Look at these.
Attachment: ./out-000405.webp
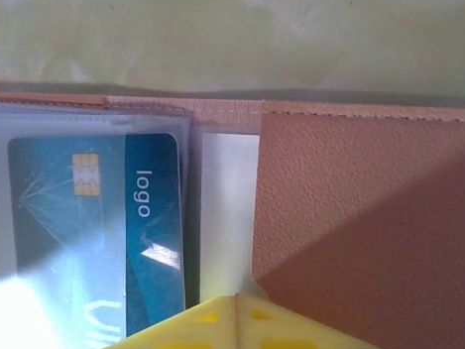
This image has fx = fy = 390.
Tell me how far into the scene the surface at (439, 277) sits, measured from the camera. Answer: 8.5cm
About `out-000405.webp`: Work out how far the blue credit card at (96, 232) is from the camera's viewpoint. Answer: 10.8cm
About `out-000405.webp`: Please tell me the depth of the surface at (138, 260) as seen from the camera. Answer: 10.4cm
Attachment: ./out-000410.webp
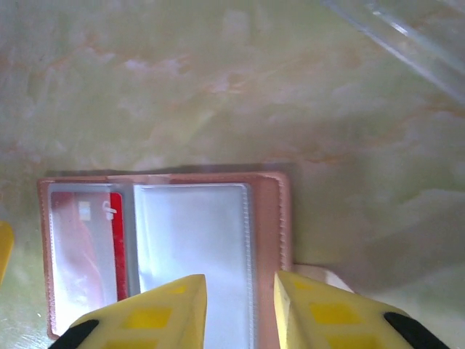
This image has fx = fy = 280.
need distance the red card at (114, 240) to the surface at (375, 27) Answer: 16.4cm
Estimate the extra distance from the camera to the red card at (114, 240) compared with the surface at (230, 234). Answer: 2.6cm
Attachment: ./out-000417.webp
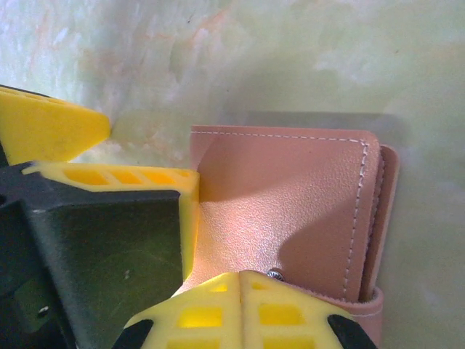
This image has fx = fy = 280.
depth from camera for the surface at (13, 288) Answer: 6.1cm
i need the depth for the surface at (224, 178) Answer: 11.1cm
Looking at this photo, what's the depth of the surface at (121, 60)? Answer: 17.3cm
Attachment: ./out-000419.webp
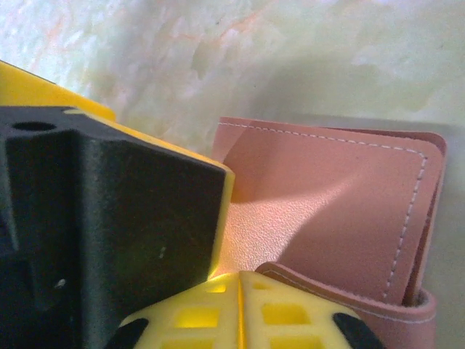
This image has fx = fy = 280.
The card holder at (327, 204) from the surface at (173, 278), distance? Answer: 5.0cm
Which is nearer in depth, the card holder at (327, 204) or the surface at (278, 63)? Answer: the card holder at (327, 204)
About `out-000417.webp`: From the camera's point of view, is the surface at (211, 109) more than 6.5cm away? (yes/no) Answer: yes
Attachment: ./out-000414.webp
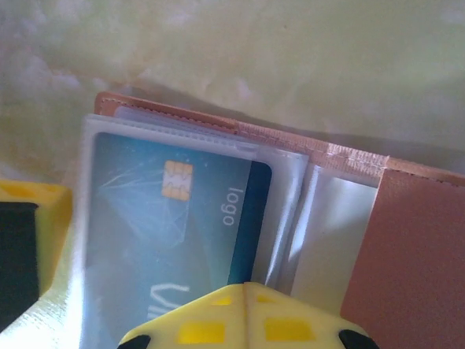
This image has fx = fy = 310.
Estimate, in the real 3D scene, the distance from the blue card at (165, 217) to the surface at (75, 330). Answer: 5.9cm
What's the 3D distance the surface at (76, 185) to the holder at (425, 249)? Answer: 13.2cm
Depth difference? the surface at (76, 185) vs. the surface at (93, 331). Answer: 2.6cm
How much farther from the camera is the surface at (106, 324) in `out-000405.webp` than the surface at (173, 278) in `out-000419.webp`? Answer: 3.7cm
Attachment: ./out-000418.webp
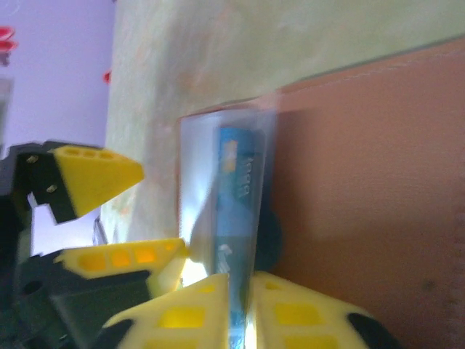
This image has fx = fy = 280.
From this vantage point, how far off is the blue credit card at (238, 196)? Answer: 9.2cm
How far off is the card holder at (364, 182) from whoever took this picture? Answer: 7.8cm
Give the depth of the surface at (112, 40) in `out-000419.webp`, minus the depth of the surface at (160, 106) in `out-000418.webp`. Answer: -5.7cm
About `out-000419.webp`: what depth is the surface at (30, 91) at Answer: 13.2cm
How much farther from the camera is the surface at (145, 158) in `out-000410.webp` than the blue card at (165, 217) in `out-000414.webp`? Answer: 5.7cm
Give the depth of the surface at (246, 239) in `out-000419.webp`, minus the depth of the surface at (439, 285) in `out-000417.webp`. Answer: 2.9cm
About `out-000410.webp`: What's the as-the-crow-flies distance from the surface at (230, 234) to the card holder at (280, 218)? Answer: 2.5cm
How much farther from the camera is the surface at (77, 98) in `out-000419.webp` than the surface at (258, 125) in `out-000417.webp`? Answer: 3.9cm
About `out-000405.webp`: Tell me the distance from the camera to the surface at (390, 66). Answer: 8.4cm
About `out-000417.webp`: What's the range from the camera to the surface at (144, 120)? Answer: 16.0cm
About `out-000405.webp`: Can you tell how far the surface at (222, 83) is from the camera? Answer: 9.7cm
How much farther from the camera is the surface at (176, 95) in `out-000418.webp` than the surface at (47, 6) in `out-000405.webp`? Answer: 10.3cm
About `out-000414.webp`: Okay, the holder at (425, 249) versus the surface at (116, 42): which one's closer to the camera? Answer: the holder at (425, 249)
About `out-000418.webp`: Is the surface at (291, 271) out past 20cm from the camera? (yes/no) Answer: no
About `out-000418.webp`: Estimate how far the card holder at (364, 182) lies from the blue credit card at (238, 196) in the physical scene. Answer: 3.8cm
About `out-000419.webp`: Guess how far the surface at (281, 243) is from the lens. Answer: 9.7cm
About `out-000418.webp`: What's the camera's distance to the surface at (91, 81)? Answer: 61.0cm
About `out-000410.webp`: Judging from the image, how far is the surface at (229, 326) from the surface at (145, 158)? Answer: 9.6cm
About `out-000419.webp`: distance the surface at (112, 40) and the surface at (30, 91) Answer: 8.1cm
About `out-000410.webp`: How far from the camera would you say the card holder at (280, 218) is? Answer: 12.6cm
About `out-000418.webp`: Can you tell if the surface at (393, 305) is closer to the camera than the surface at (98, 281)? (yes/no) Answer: yes
